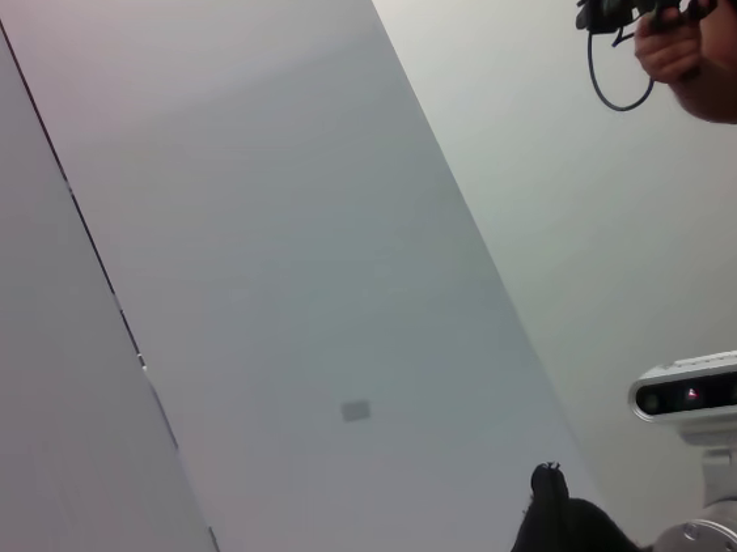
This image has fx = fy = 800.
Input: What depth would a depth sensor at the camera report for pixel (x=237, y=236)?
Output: Pixel (x=237, y=236) is at a depth of 36.8 inches.
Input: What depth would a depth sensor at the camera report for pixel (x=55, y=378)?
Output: Pixel (x=55, y=378) is at a depth of 32.0 inches.
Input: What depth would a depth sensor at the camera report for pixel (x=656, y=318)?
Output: Pixel (x=656, y=318) is at a depth of 70.1 inches.
